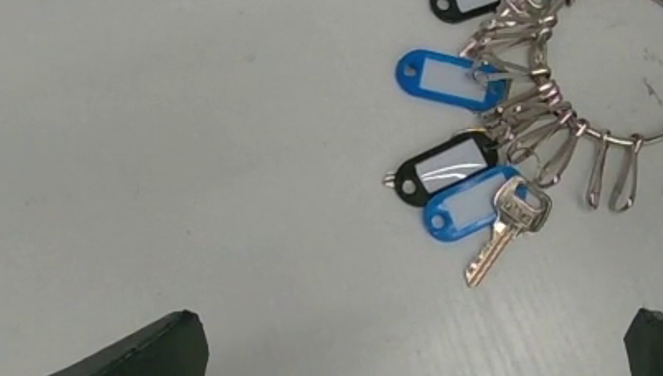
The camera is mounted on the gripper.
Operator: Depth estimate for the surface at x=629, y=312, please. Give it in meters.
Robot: 0.294 m.
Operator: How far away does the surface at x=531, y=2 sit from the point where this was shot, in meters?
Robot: I'd say 0.334 m.
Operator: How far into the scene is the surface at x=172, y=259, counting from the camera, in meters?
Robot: It's roughly 0.312 m from the lens.
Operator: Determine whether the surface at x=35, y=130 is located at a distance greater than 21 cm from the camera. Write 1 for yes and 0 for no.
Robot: 1
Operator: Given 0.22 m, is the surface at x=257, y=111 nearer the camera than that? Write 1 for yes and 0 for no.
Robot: 0
